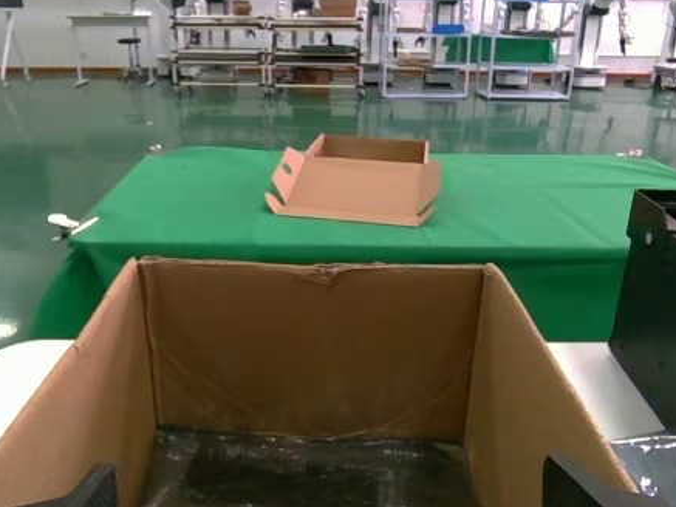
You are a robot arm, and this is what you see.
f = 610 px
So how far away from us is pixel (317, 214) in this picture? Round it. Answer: 1.01 meters
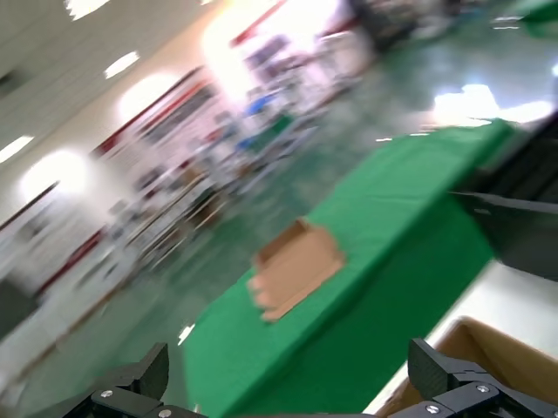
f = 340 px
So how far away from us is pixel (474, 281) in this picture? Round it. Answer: 0.89 meters
